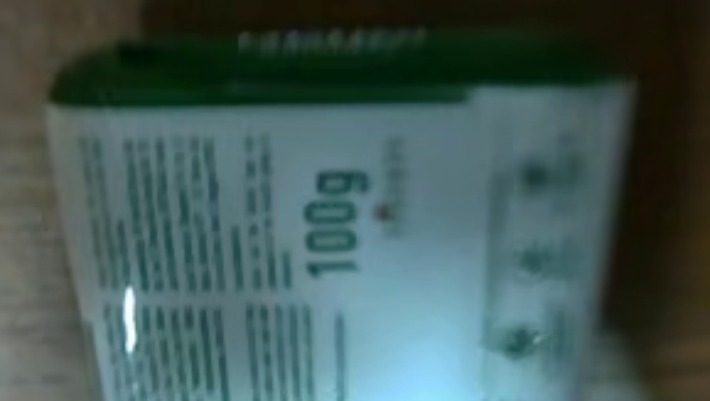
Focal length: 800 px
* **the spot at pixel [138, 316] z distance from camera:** 7.8 cm
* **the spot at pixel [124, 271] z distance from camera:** 7.7 cm
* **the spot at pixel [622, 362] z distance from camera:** 11.7 cm
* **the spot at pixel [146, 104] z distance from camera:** 7.1 cm
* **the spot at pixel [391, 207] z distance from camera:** 7.4 cm
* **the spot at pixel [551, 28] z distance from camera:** 10.0 cm
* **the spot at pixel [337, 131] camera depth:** 7.1 cm
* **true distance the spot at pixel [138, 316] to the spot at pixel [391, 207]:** 2.7 cm
